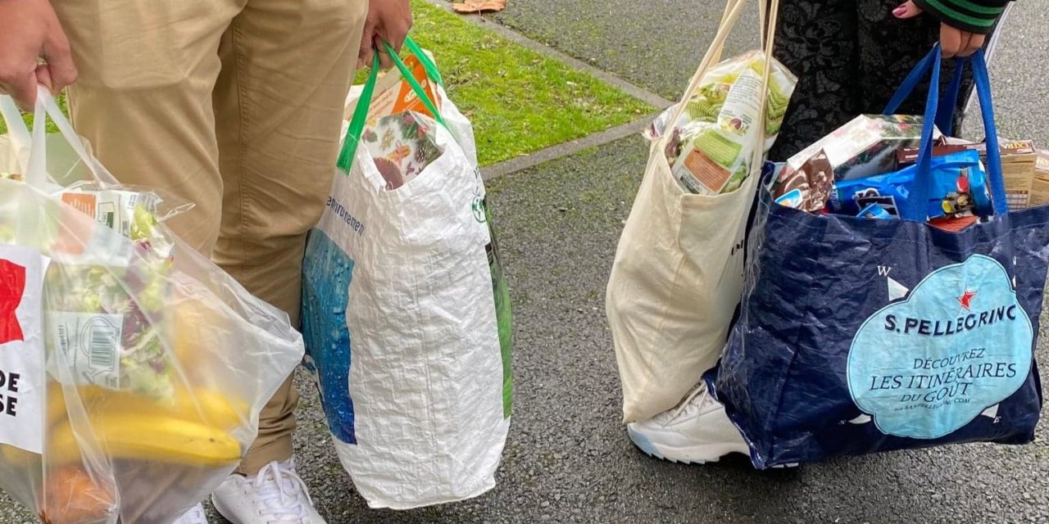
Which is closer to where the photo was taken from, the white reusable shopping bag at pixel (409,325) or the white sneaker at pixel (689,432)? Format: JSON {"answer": "white reusable shopping bag"}
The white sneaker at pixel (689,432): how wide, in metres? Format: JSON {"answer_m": 0.100}
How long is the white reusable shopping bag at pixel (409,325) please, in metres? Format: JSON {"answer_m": 0.544}
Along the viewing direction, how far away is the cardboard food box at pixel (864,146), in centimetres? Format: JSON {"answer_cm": 166.8}
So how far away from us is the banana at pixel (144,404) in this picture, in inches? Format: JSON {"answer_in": 55.7}
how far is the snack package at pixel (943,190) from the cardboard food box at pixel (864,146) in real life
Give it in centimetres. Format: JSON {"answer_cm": 10.7}
